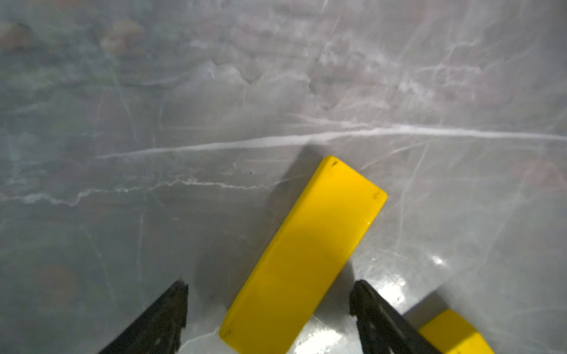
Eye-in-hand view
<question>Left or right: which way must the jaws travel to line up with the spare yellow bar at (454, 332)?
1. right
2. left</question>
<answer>1.</answer>
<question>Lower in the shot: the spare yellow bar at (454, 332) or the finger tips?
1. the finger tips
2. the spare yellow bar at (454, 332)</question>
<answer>2.</answer>
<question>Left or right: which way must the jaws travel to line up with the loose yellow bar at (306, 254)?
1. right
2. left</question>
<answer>1.</answer>
